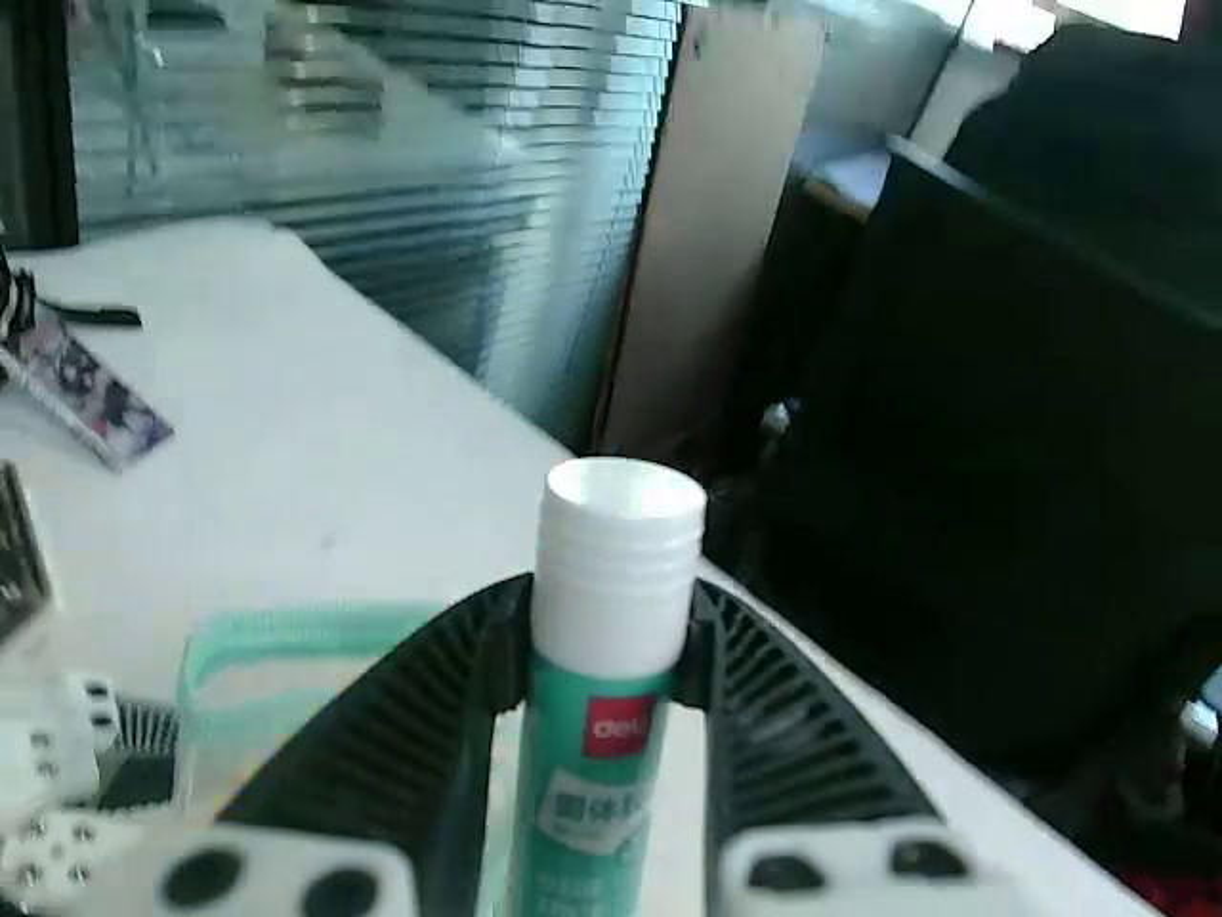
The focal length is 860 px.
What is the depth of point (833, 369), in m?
0.891
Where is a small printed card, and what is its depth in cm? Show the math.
Pixel: (86, 392)
Opposite edges: (16, 329), (144, 454)
Apparent size = √((144 - 16)² + (454 - 329)²) = 179 px
Real size ≈ 10.1 cm
Depth = focal length · real size / apparent size = 860 · 10.1 / 179 = 48.5 cm
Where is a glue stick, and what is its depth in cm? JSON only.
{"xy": [608, 633], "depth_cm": 12.0}
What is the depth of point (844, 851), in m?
0.075
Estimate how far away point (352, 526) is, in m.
0.543
